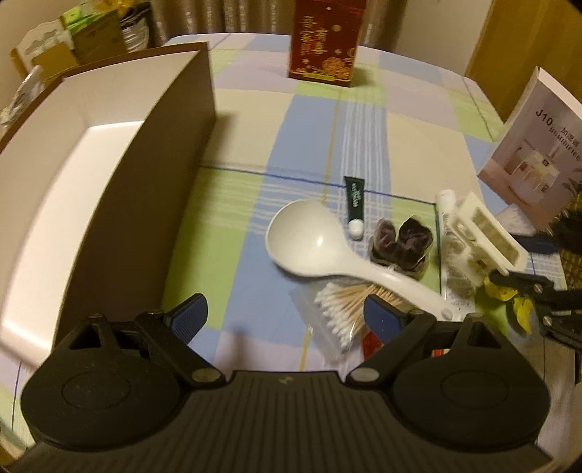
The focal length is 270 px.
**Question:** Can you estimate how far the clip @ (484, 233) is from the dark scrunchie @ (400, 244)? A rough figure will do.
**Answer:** Looks like 8 centimetres.

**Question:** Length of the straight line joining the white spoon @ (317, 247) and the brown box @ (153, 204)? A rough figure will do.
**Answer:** approx 15 centimetres

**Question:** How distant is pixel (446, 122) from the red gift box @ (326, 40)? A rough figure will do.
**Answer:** The distance is about 25 centimetres.

